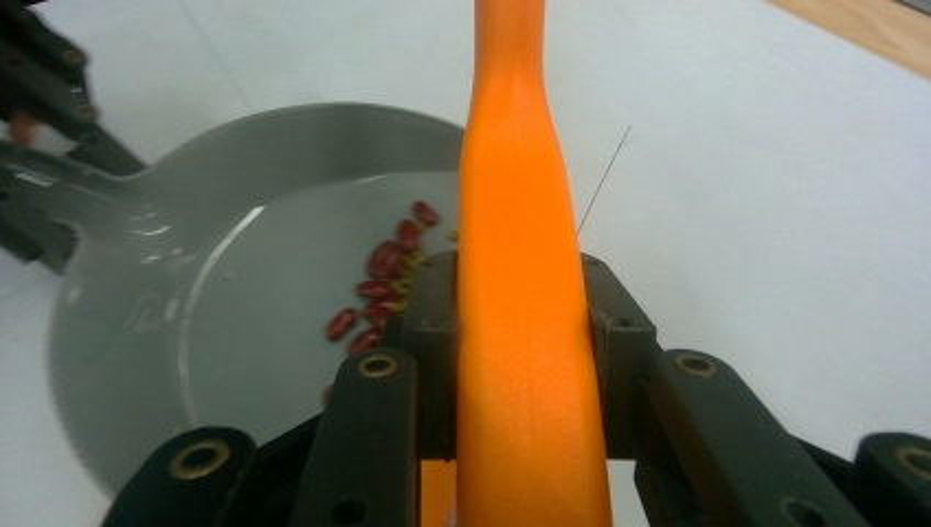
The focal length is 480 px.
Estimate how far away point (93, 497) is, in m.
0.162
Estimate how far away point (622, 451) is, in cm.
7.9
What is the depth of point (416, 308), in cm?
8.4
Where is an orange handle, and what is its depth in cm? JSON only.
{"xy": [532, 468], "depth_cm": 6.9}
